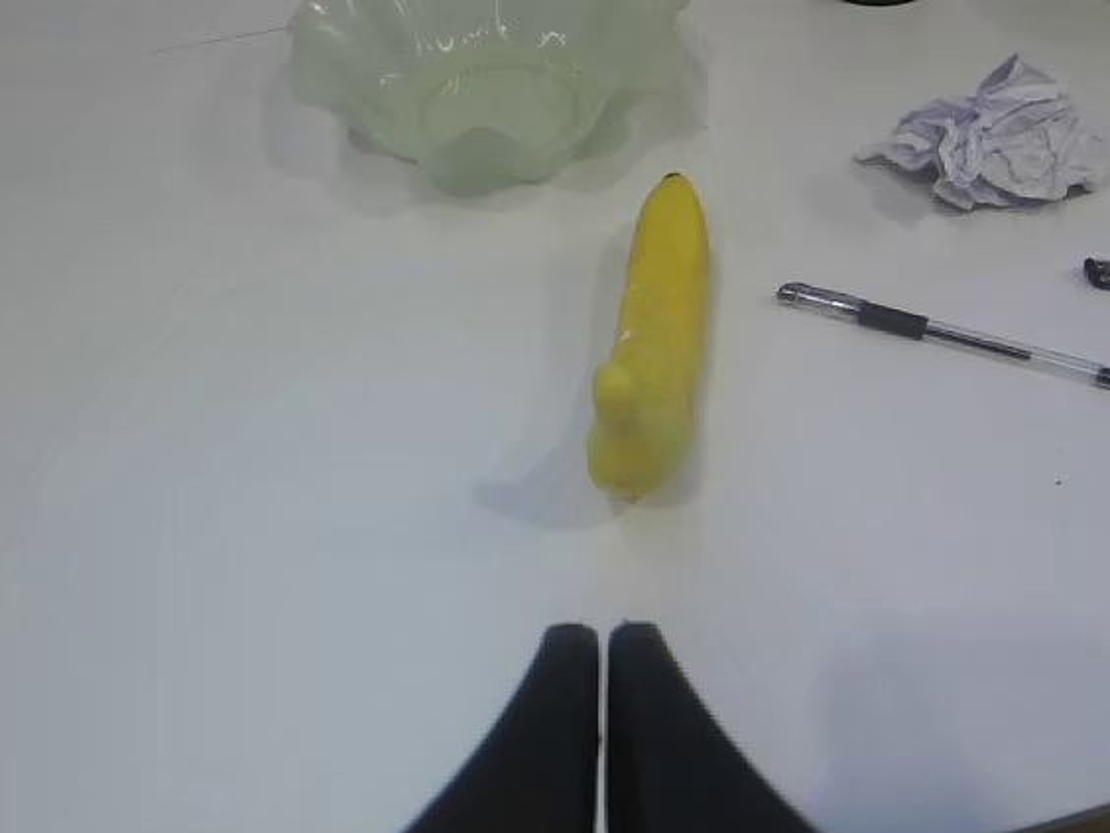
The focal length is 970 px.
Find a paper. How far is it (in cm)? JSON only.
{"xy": [992, 136], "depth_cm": 46.3}
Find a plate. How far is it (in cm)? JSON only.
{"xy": [632, 38], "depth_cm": 55.6}
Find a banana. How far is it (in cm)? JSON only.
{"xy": [656, 347], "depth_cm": 40.5}
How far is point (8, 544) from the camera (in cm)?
40.3
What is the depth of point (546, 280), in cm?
48.1
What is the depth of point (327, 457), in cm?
42.2
